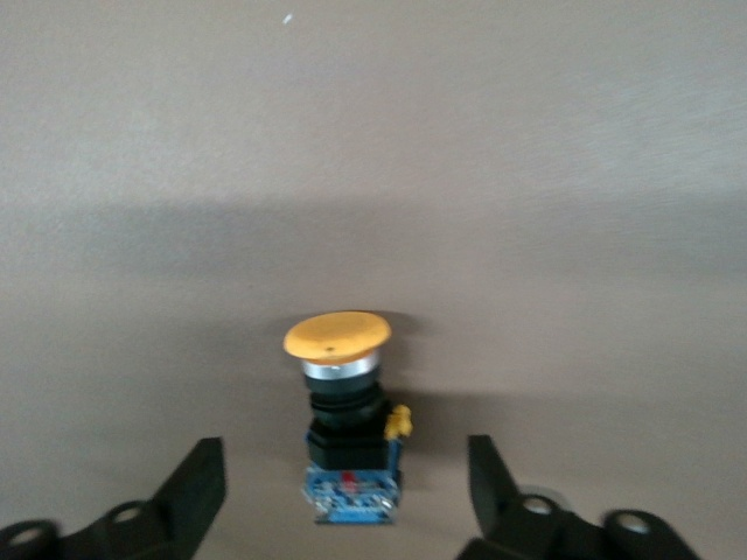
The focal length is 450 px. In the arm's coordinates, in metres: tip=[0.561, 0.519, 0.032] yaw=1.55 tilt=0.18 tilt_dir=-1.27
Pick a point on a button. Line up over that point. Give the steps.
Button: at (339, 421)
Spot straight below the gripper: (347, 442)
Offset right in the picture ≈ -0.004 m
Offset up in the picture ≈ 0.007 m
Picture right, in the arm's axes = (cos(yaw), sin(yaw)) = (cos(1.55), sin(1.55)) = (0.021, 1.000)
Picture up, in the arm's axes = (-sin(yaw), cos(yaw)) = (-1.000, 0.021)
Move = offset right × picture right + offset up × picture up = -0.004 × (0.021, 1.000) + 0.007 × (-1.000, 0.021) = (-0.007, -0.004) m
Target = tip + move = (0.561, 0.519) + (-0.007, -0.004) = (0.554, 0.515) m
Distance to move = √((-0.007)² + (-0.004)²) = 0.008 m
Lined up to begin with (within 0.02 m)? 0.008 < 0.02, so yes
